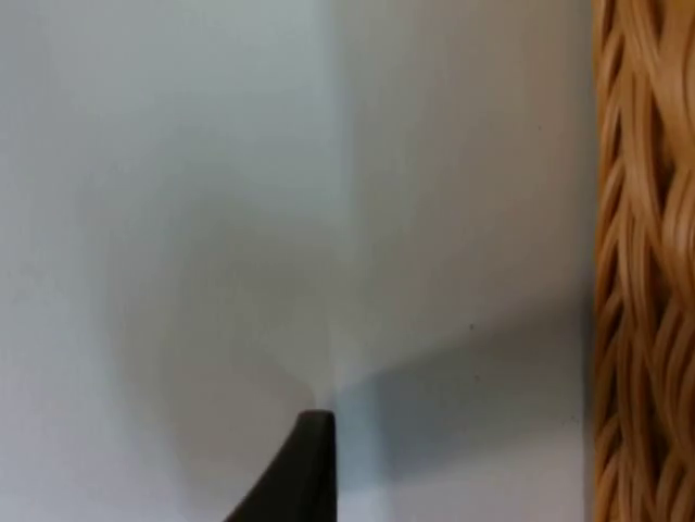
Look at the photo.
Compute the depth of the spot at [227, 308] in camera coordinates. Use centimeters. Leave out the unit.
11.6
Checking: how far is the spot at [241, 291] from my camera right now? Use centimeters. Leave out the unit.
11.6
What's the range from the camera to the spot at [261, 92]? Use centimeters. Leave out the unit.
11.1
